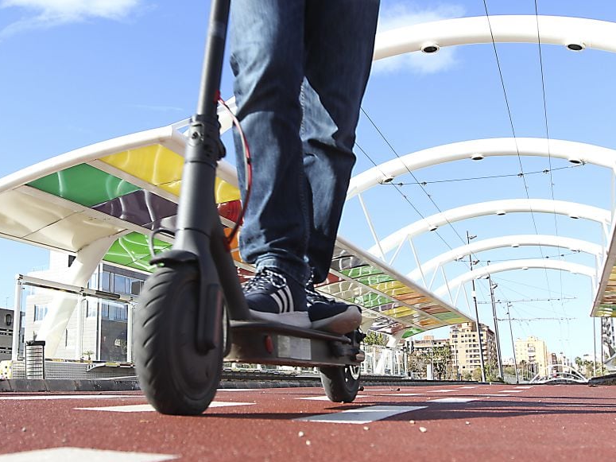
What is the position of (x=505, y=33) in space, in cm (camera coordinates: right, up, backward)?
(403, 401, -1486)

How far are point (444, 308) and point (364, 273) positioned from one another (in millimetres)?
13732

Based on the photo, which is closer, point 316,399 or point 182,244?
point 182,244

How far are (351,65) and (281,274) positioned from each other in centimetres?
90

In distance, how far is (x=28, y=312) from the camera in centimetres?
1128

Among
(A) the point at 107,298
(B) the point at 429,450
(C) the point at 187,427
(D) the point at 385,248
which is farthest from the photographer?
(D) the point at 385,248

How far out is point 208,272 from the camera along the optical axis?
1713 millimetres

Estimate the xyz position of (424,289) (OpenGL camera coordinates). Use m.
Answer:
(4.35, -2.19, -27.42)

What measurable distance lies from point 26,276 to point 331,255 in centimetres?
967

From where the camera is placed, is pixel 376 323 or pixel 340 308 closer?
pixel 340 308

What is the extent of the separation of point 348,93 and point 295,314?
2.95ft

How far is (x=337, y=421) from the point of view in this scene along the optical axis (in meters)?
1.80

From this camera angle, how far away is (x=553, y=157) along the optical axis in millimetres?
19987

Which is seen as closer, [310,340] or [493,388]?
[310,340]

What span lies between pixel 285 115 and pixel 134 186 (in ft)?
32.5

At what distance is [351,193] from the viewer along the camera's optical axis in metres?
22.3

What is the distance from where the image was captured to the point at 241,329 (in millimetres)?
1871

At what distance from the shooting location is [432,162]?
21893mm

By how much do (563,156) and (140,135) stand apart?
12.7 meters

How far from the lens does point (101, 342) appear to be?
1145 cm

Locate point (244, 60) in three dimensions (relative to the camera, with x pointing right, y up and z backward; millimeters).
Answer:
(-200, 537, -2323)

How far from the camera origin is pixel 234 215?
11797 millimetres

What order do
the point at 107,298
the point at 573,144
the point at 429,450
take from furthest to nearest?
the point at 573,144 → the point at 107,298 → the point at 429,450
